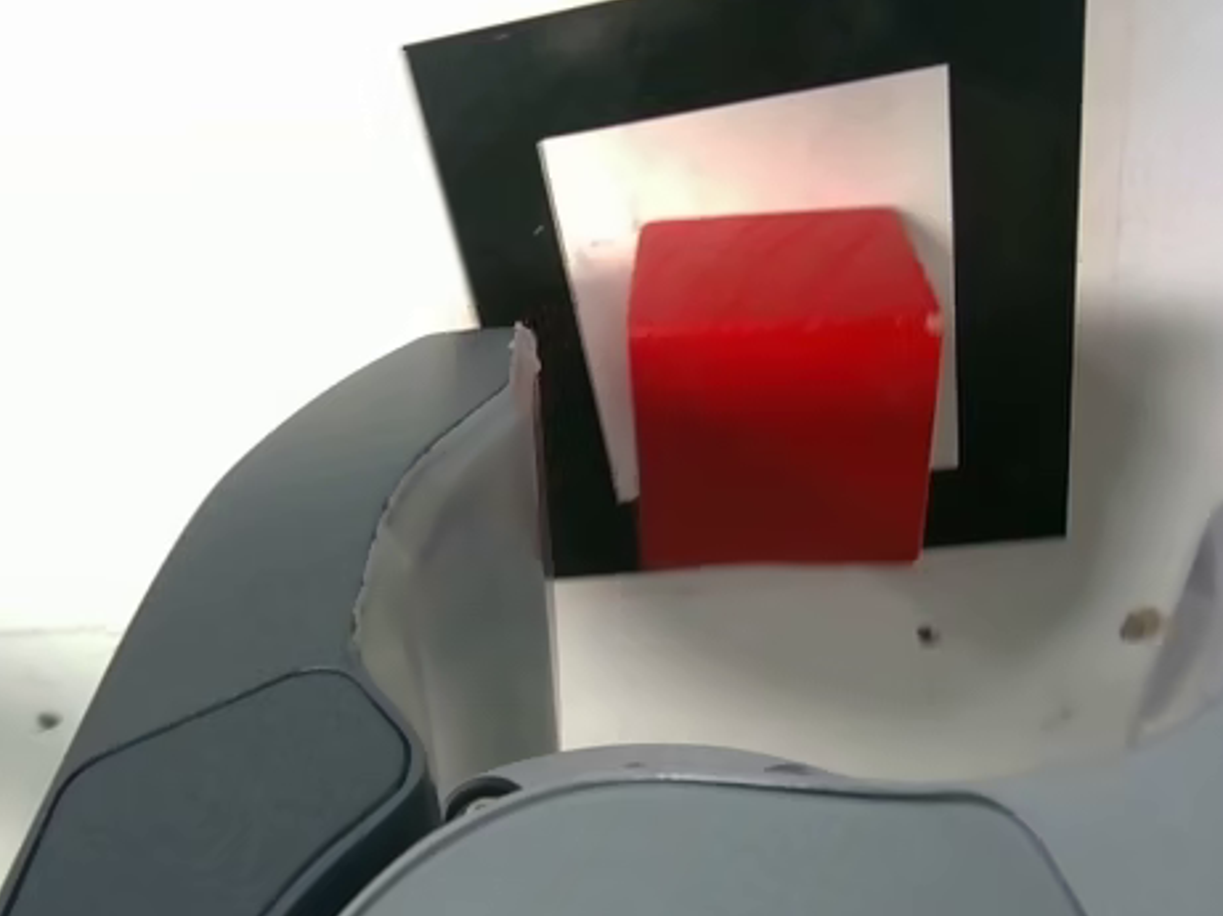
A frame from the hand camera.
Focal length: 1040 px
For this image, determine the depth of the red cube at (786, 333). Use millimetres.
Depth: 131 mm.
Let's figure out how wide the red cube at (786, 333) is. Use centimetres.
Maybe 3.8 cm.
